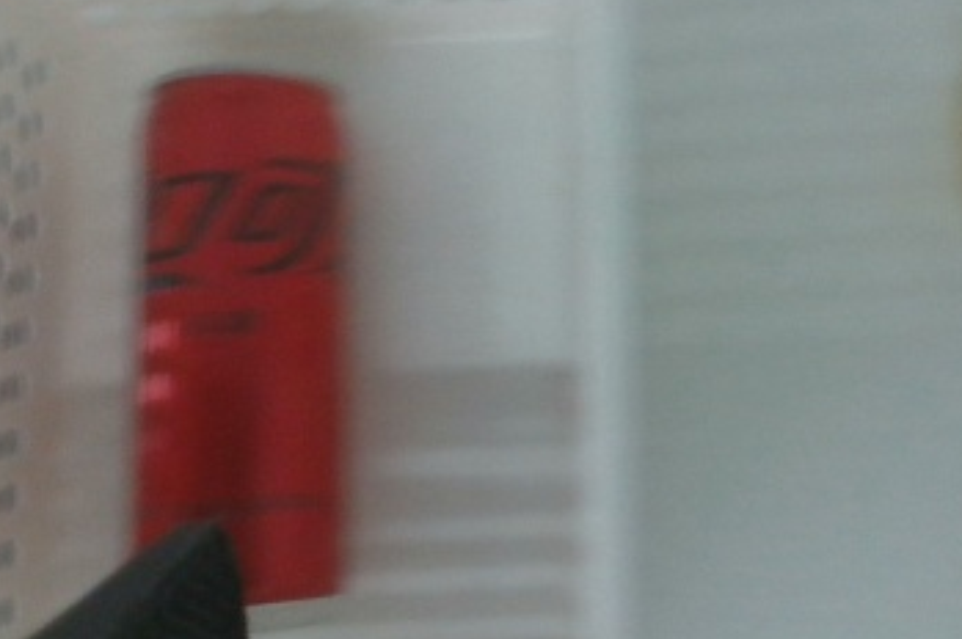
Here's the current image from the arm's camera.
How wide does the hand have to open to take the red can near column 241, row 323?
4.9 cm
Next: overall length of the red can near column 241, row 323.
11.8 cm
